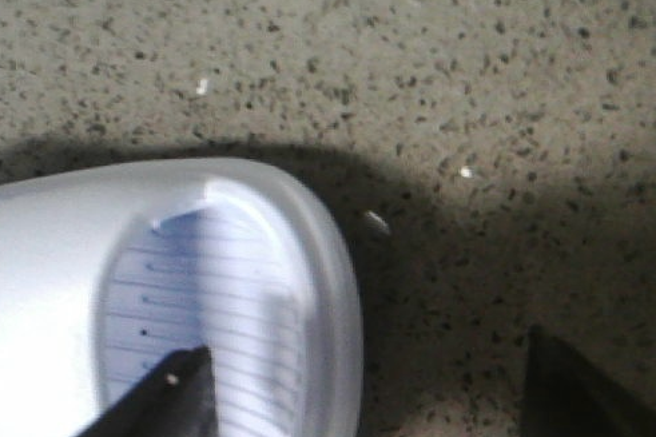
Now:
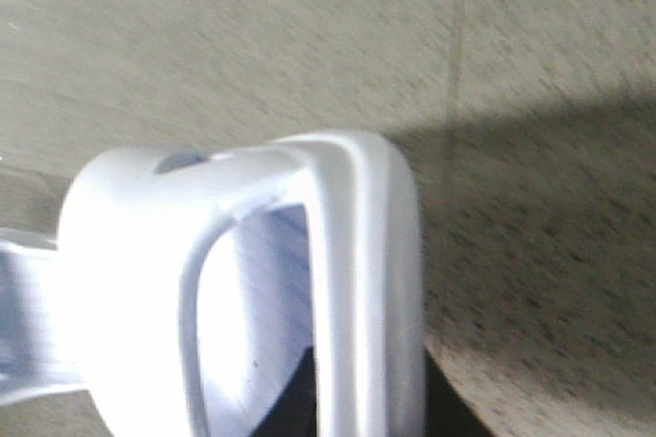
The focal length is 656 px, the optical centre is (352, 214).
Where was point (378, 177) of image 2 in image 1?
moved
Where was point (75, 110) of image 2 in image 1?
out of view
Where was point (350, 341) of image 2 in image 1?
moved
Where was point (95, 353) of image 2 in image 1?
out of view
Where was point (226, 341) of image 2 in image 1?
out of view
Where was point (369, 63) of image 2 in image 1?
out of view
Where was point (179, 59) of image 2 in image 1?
out of view
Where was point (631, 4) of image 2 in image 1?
out of view
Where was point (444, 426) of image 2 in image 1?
on the gripper
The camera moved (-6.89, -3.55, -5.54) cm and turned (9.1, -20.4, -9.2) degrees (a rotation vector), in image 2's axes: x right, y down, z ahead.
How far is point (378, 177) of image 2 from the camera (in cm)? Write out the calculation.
Same point in image 1: it moved, so can't triangulate
Depth by eye ≈ 9.9 cm
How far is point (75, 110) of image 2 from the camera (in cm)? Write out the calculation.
Same point in image 1: out of view, so can't triangulate
Depth by eye ≈ 60.0 cm
